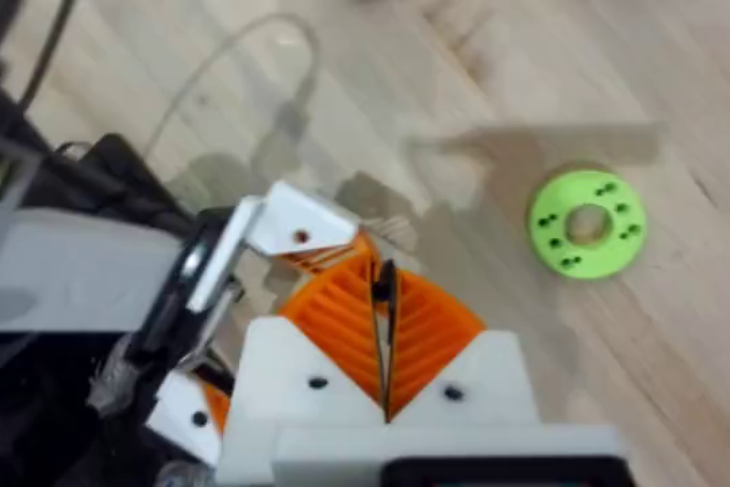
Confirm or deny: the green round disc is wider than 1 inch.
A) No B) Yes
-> B)
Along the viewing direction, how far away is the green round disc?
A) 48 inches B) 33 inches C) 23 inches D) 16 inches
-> D)
